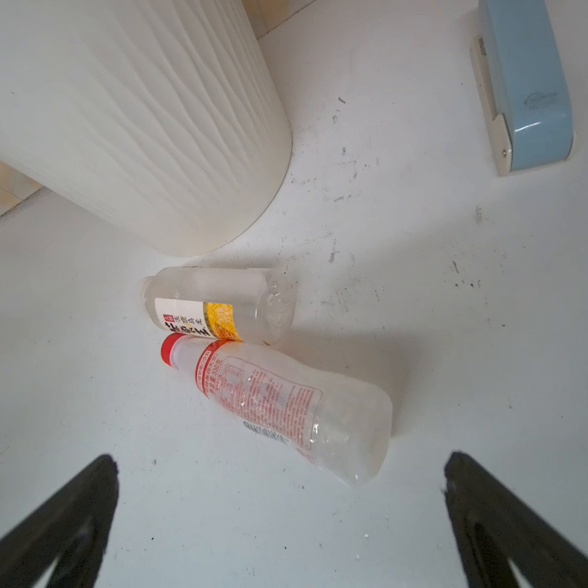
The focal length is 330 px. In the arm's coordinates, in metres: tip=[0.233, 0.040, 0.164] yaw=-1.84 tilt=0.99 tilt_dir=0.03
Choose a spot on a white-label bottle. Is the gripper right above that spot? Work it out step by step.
White-label bottle: at (325, 413)
Where the gripper would land: (355, 466)
Offset right in the image ≈ -0.013 m
Offset up in the image ≈ 0.024 m
Image right, in the arm's axes = (cos(yaw), sin(yaw)) = (cos(-1.84), sin(-1.84)) = (-0.266, -0.964)
Image up, in the arm's axes = (-sin(yaw), cos(yaw)) = (0.964, -0.266)
Move = offset right × image right + offset up × image up = -0.013 × (-0.266, -0.964) + 0.024 × (0.964, -0.266) = (0.027, 0.006) m
Goal = tip + move = (0.233, 0.040) + (0.027, 0.006) = (0.260, 0.046) m
Length of the move = √(0.027² + 0.006²) = 0.028 m
Lined up (within 0.02 m)? 0.028 ≥ 0.02, so no
